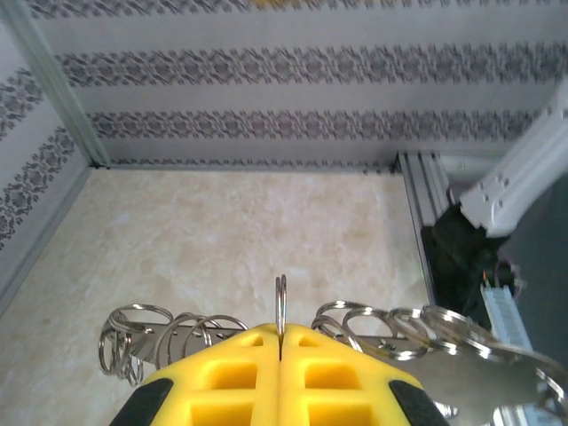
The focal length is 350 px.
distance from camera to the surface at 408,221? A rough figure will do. 660 mm
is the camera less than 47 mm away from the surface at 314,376 Nope
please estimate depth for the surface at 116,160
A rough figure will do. 888 mm
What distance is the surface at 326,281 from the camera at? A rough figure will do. 588 mm
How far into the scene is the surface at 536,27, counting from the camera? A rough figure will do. 573 mm
